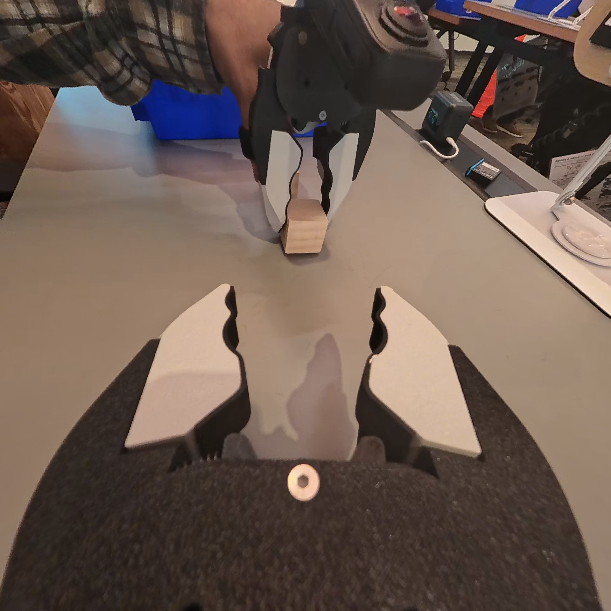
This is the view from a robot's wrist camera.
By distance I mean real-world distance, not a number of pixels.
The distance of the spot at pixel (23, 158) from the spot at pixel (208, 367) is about 33 inches.
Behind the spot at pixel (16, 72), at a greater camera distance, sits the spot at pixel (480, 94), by 65 inches.
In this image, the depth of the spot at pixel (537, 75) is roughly 76 inches.
